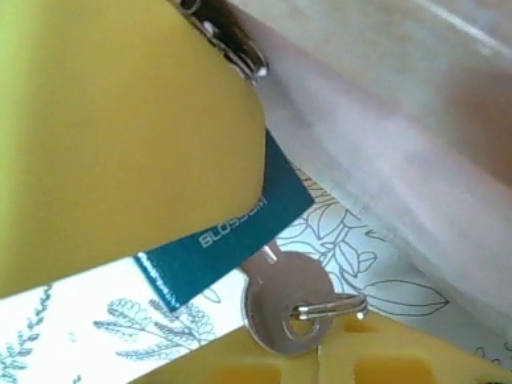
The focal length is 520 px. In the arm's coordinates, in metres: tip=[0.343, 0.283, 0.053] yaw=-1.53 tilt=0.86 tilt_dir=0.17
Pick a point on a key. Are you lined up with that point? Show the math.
Key: at (285, 309)
Spot straight below the gripper: (317, 326)
Error right in the image ≈ -0.001 m
Error up in the image ≈ 0.001 m
Image right, in the arm's axes = (cos(yaw), sin(yaw)) = (cos(-1.53), sin(-1.53)) = (0.041, -0.999)
Image up, in the arm's axes = (-sin(yaw), cos(yaw)) = (0.999, 0.041)
Move = error right × image right + error up × image up = -0.001 × (0.041, -0.999) + 0.001 × (0.999, 0.041) = (0.001, 0.001) m
Target = tip + move = (0.343, 0.283) + (0.001, 0.001) = (0.344, 0.284) m
Length of the move = √(0.001² + 0.001²) = 0.001 m
Lined up (within 0.02 m)? 0.001 < 0.02, so yes
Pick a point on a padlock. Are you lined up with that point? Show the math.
Padlock: at (218, 242)
Spot straight below the gripper: (317, 326)
Error right in the image ≈ -0.007 m
Error up in the image ≈ 0.008 m
Image right, in the arm's axes = (cos(yaw), sin(yaw)) = (cos(-1.53), sin(-1.53)) = (0.041, -0.999)
Image up, in the arm's axes = (-sin(yaw), cos(yaw)) = (0.999, 0.041)
Move = error right × image right + error up × image up = -0.007 × (0.041, -0.999) + 0.008 × (0.999, 0.041) = (0.008, 0.007) m
Target = tip + move = (0.343, 0.283) + (0.008, 0.007) = (0.351, 0.290) m
Length of the move = √(0.008² + 0.007²) = 0.011 m
Lined up (within 0.02 m)? 0.011 < 0.02, so yes
